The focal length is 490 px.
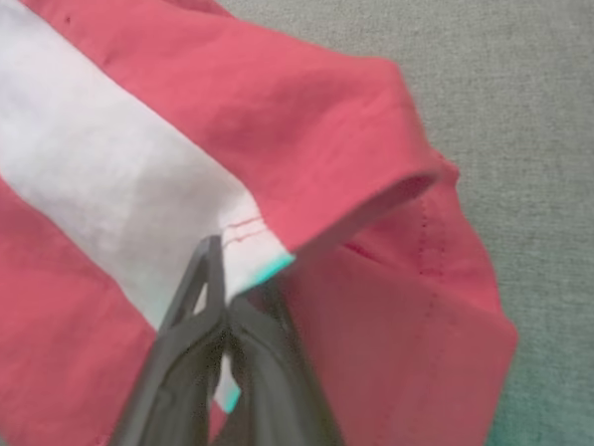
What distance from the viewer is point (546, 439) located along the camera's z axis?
13.1 centimetres

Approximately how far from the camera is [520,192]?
169mm

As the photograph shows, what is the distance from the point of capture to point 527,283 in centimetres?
15.2

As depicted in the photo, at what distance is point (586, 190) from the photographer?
0.165m

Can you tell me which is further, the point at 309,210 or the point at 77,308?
the point at 77,308

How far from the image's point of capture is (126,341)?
111 millimetres

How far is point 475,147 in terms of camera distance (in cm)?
18.4

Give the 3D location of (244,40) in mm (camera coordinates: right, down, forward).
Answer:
(-13, -44, 115)

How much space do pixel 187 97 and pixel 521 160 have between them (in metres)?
0.120

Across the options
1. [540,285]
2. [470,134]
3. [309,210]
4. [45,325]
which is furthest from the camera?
[470,134]

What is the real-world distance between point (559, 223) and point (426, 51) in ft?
0.327

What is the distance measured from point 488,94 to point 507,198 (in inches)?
2.00

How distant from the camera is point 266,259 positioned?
3.51 inches

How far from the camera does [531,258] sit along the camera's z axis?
6.14 inches

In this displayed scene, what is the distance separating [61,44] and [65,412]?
0.101 m

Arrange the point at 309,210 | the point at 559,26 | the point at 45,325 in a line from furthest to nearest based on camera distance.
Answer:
the point at 559,26 > the point at 45,325 > the point at 309,210

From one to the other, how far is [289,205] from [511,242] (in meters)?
0.094

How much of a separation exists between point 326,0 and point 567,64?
13.0 cm

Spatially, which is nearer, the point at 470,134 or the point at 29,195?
the point at 29,195

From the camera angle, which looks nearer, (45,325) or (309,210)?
(309,210)

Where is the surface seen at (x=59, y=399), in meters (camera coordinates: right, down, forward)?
(-0.056, 0.042, 0.109)

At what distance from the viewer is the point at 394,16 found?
246 mm

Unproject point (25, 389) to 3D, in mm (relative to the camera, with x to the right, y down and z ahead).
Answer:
(-65, 41, 111)
